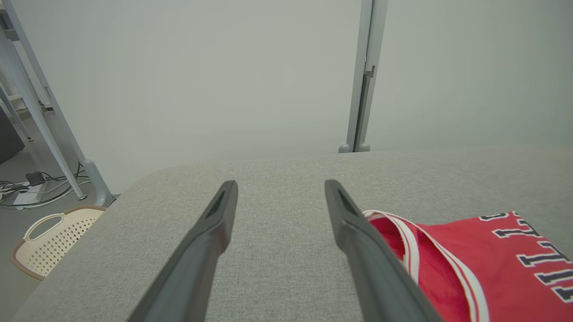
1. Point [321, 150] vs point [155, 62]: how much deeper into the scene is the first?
Approx. 17.6 centimetres
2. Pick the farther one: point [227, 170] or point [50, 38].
Point [50, 38]
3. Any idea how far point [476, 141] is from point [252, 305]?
Approx. 100.8 centimetres
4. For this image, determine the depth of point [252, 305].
Approx. 20.5 centimetres
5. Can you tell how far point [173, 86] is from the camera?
Approx. 68.1 centimetres
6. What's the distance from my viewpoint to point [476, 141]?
Approx. 81.9 centimetres
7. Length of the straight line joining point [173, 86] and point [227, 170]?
Approx. 42.9 centimetres
